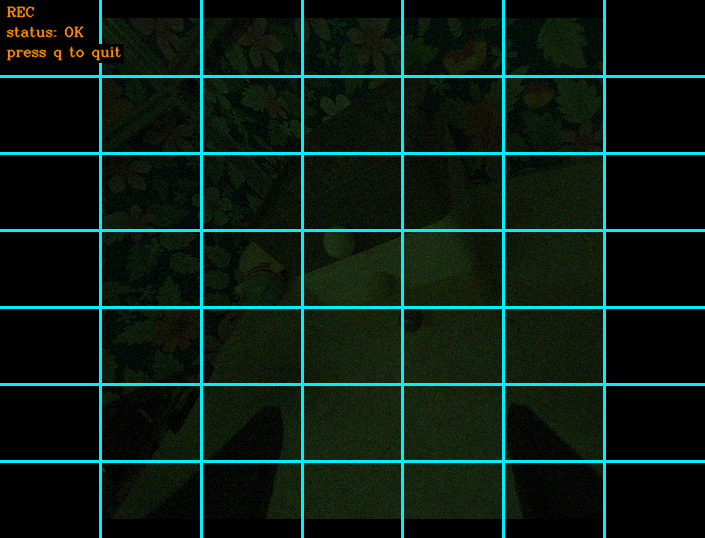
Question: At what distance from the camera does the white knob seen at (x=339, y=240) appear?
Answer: roughly 25.1 centimeters

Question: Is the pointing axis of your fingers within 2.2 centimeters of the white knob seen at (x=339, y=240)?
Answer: no

